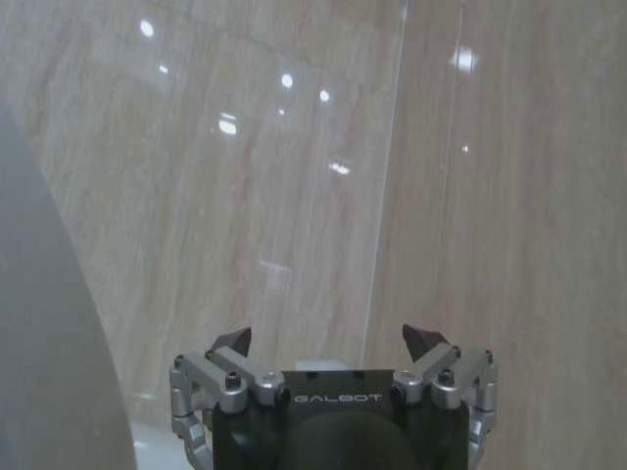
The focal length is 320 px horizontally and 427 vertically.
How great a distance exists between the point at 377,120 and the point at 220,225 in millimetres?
325

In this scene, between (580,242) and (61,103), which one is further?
(61,103)

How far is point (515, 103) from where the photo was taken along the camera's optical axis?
27.8cm

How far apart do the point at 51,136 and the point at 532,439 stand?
2.172 feet

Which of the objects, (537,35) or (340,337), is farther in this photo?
(340,337)

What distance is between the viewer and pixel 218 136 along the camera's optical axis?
534mm

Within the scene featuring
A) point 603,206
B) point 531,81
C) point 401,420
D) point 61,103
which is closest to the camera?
point 401,420

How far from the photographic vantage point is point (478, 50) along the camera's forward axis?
35.3cm

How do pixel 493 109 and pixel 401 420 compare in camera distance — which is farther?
pixel 493 109

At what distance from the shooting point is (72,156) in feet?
1.609

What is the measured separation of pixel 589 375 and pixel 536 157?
126mm

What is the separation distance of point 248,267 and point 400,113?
34.1 centimetres

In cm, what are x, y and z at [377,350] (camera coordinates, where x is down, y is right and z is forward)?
(12.6, 9.5, 48.7)

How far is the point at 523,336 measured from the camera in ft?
0.751

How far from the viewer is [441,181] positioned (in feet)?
1.270

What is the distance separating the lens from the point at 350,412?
11.1 centimetres

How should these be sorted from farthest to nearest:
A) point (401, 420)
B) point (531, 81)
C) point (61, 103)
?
point (61, 103) → point (531, 81) → point (401, 420)

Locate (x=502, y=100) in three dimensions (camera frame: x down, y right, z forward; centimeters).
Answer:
(-10.0, 17.7, 29.7)

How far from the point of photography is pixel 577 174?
20.7 cm

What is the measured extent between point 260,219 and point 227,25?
11.20 inches

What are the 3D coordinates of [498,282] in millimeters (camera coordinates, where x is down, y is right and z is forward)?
(26, 153, 263)

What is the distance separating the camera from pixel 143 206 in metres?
0.499

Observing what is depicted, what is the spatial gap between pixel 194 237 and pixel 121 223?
110 millimetres
